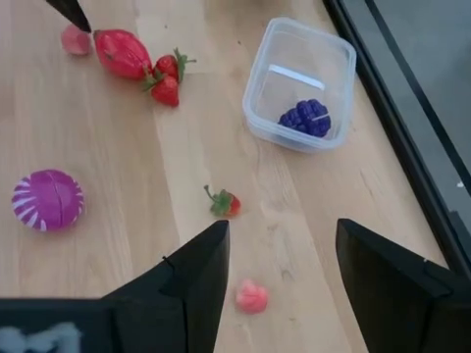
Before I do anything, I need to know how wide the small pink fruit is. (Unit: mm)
roughly 30 millimeters
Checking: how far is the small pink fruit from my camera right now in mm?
Close to 295 millimeters.
